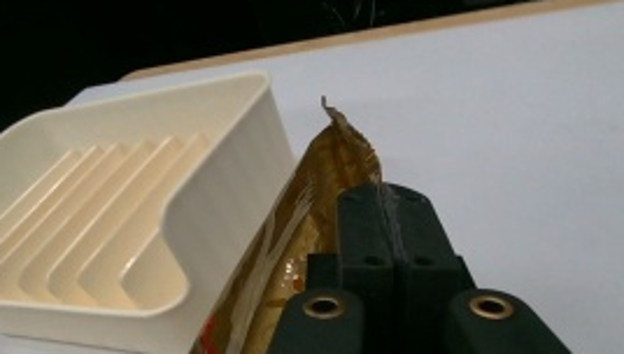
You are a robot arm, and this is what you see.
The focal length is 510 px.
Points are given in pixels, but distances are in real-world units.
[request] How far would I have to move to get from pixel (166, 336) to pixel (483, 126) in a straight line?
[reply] They're about 232 mm apart.
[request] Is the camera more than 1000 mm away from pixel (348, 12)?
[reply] yes
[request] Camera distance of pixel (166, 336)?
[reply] That's 235 mm.
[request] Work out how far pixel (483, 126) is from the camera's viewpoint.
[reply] The depth is 332 mm.
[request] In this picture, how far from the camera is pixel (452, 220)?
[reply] Its depth is about 274 mm.
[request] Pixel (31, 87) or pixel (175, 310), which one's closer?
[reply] Going with pixel (175, 310).
